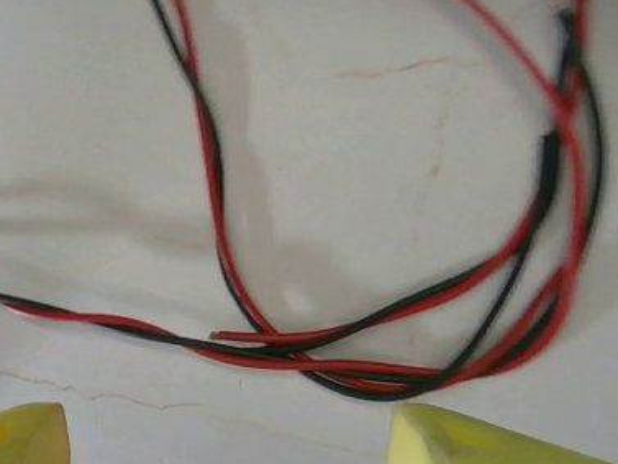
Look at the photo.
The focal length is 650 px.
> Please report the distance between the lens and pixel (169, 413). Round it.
about 0.25 m
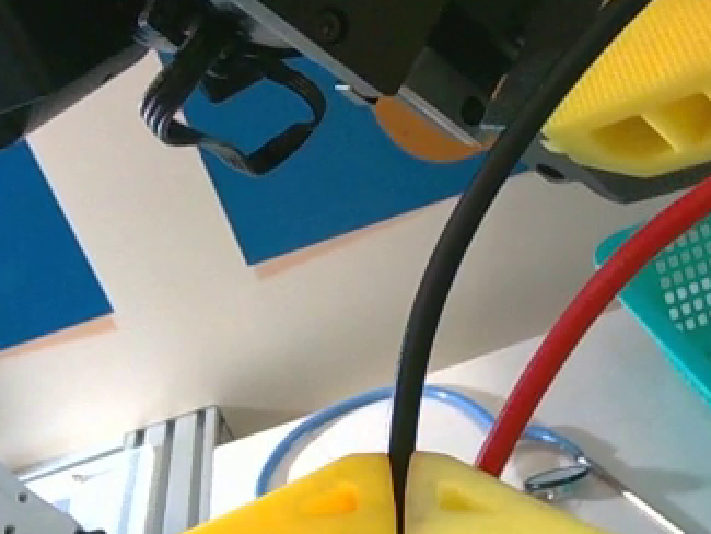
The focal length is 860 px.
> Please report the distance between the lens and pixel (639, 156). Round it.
about 0.13 m
